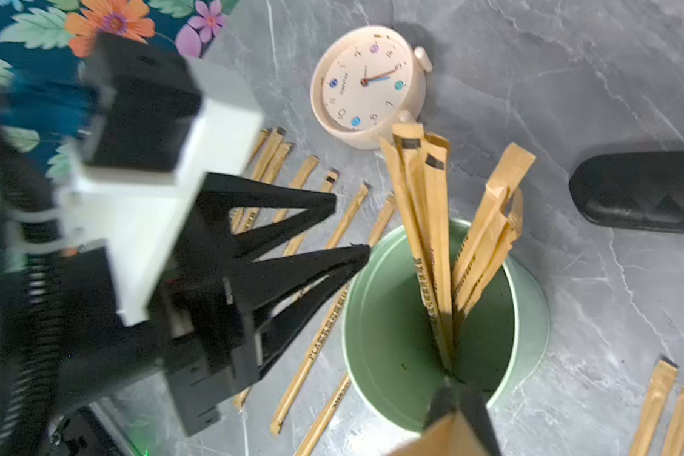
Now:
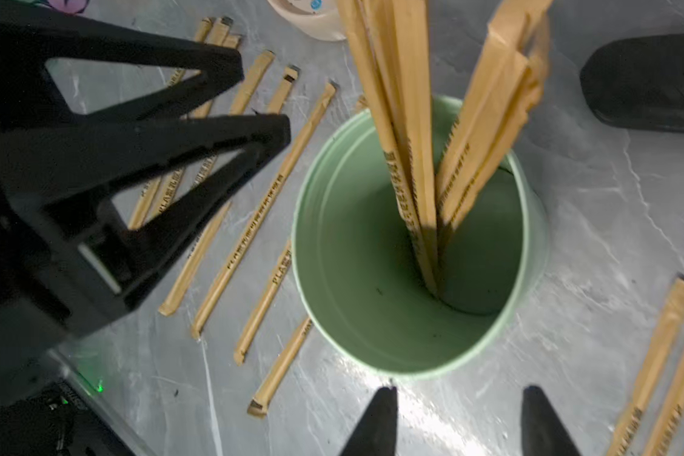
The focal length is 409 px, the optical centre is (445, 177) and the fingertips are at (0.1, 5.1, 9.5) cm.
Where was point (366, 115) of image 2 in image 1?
[400, 230]
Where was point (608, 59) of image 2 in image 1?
[591, 172]
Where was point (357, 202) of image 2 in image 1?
[389, 291]
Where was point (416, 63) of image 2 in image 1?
[438, 204]
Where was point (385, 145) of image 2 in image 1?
[415, 253]
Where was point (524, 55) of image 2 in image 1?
[504, 215]
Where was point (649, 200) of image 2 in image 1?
[633, 289]
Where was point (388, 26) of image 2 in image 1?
[420, 182]
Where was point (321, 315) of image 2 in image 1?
[362, 386]
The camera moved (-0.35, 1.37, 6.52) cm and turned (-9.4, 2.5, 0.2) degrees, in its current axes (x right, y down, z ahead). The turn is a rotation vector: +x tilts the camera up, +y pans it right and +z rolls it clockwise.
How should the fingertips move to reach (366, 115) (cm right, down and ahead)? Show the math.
In image 1: (400, 230)
Lens distortion: small, but non-square pixels can throw off triangulation
Depth by eye ~ 17.5 cm
Right of the camera ~ -3.4 cm
Down from the camera ~ -2.5 cm
Offset = (right, down, depth) - fingertips = (-3.4, -2.5, 17.5) - (0.1, 5.1, 9.5) = (-3.5, -7.6, 8.0) cm
Between the fingers? no
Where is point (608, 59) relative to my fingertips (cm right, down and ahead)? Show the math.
In image 1: (591, 172)
Lens distortion: small, but non-square pixels can throw off triangulation
Depth by eye ~ 27.5 cm
Right of the camera ~ 10.9 cm
Down from the camera ~ -7.3 cm
Offset = (right, down, depth) - fingertips = (10.9, -7.3, 27.5) - (0.1, 5.1, 9.5) = (10.8, -12.4, 18.0) cm
Between the fingers? no
